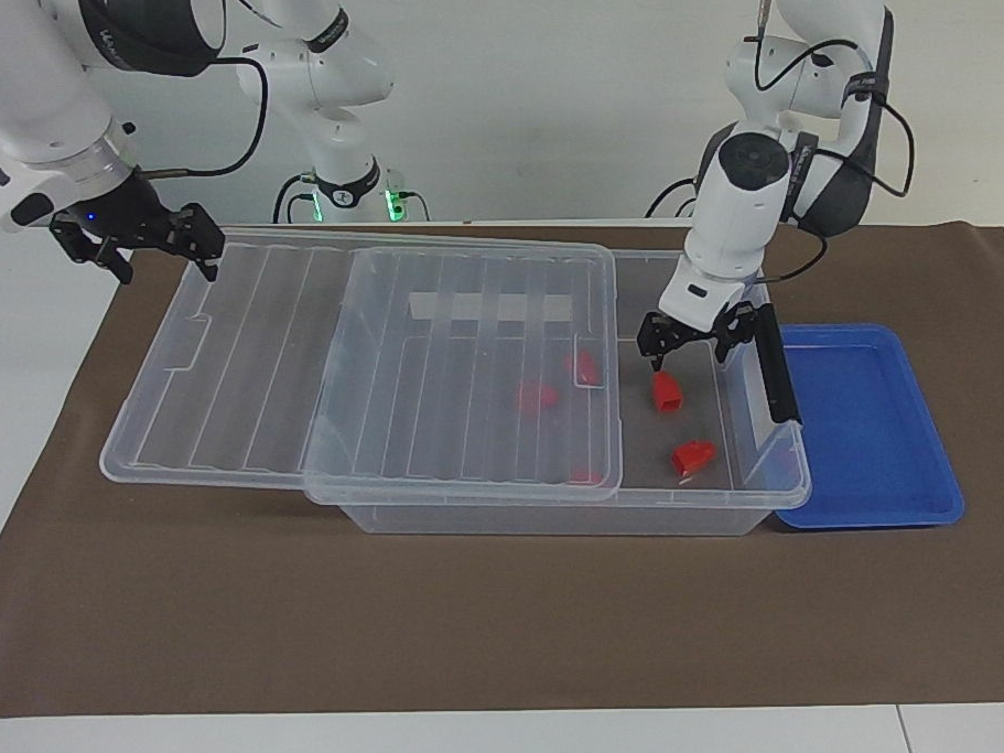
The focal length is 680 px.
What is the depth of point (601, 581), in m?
0.873
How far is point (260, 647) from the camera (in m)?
0.818
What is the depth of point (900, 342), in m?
1.085
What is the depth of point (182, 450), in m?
0.765
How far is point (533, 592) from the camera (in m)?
0.862
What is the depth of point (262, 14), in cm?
100.3
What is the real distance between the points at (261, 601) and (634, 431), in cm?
54.4
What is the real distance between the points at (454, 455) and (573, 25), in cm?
121.2
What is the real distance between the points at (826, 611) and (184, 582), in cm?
81.6
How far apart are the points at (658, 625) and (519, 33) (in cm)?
134.7
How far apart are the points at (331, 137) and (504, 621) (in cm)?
86.0
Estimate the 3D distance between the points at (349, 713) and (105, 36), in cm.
71.4
